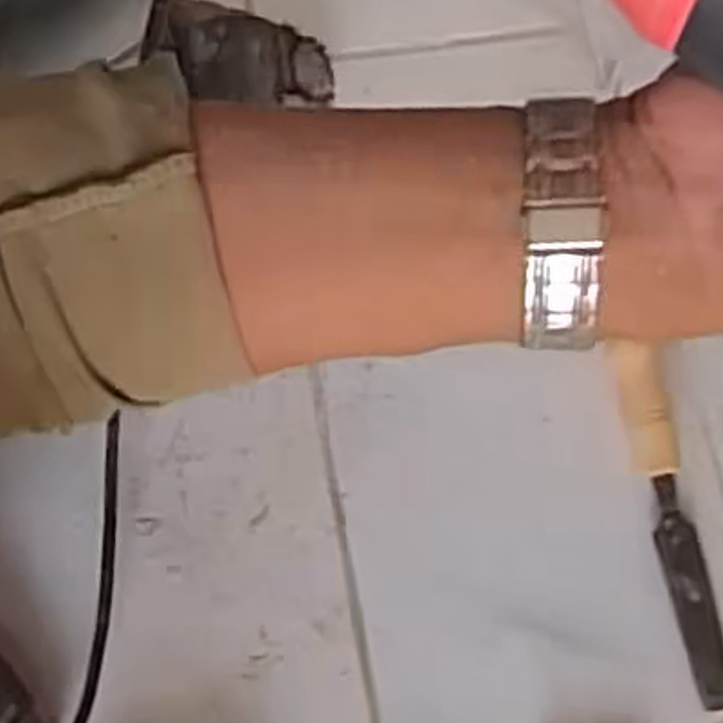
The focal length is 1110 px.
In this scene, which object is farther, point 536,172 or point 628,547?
point 628,547

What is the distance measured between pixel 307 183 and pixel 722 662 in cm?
37.0

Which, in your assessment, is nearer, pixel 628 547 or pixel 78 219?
pixel 78 219

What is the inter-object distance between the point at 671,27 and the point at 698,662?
1.217 feet

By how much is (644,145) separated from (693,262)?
31mm

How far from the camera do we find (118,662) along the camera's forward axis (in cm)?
52.4

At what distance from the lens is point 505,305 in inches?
11.51

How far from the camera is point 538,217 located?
278 millimetres

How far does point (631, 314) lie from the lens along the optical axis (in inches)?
11.42

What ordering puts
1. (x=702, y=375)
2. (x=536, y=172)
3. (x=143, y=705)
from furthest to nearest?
(x=702, y=375) > (x=143, y=705) > (x=536, y=172)

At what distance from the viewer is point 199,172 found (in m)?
0.28

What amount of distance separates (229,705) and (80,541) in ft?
0.39

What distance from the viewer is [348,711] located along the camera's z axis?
0.52m

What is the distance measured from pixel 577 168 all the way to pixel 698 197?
0.03 meters

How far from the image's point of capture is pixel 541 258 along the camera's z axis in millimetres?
279

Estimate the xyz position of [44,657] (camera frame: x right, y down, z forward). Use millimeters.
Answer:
(-155, 144, 532)

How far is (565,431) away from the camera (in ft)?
1.87

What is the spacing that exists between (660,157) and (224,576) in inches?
13.44

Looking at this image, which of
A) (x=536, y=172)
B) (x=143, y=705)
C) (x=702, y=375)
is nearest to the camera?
(x=536, y=172)

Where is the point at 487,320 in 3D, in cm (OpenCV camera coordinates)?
(3.3, -1.1, 29.7)

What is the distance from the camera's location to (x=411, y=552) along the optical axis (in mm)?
554

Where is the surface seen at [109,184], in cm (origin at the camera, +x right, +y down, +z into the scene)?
(-6.4, -4.4, 27.8)
